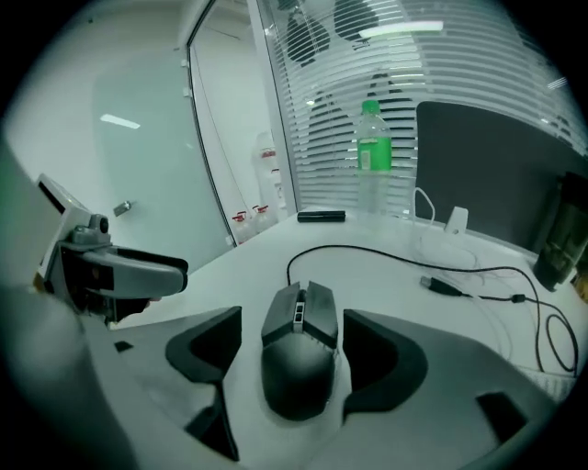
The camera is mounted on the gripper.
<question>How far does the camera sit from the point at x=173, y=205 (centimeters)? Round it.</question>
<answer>87cm</answer>
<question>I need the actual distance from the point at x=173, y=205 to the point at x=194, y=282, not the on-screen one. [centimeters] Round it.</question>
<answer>107cm</answer>
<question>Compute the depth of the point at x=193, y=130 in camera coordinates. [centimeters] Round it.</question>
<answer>77cm</answer>
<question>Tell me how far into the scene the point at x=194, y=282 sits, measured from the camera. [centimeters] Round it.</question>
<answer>21cm</answer>
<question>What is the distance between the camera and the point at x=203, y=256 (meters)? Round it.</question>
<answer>1.12m</answer>
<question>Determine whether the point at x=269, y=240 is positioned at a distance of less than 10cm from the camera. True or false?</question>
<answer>false</answer>
